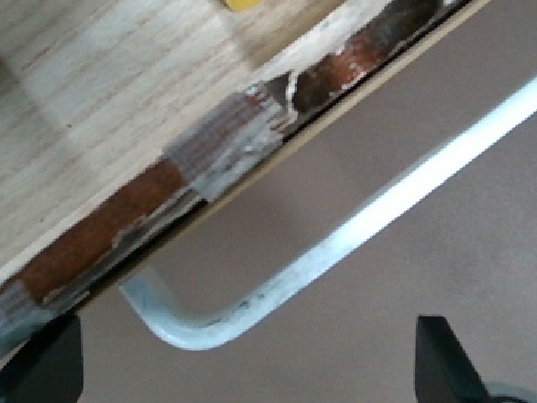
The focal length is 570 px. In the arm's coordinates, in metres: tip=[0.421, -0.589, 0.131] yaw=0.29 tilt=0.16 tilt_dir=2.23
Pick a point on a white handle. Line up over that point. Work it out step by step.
White handle: at (198, 334)
Going straight down, the gripper lands at: (261, 312)
Offset right in the image ≈ -0.022 m
Offset up in the image ≈ -0.008 m
Image right, in the arm's axes = (cos(yaw), sin(yaw)) = (cos(0.29), sin(0.29)) = (0.958, 0.286)
Image up, in the arm's axes = (-sin(yaw), cos(yaw)) = (-0.286, 0.958)
Move = offset right × image right + offset up × image up = -0.022 × (0.958, 0.286) + (-0.008) × (-0.286, 0.958) = (-0.019, -0.014) m
Target = tip + move = (0.421, -0.589) + (-0.019, -0.014) = (0.402, -0.603) m
Distance to move = √((-0.019)² + (-0.014)²) = 0.024 m
Lined up before moving (within 0.02 m)? 0.024 ≥ 0.02, so no
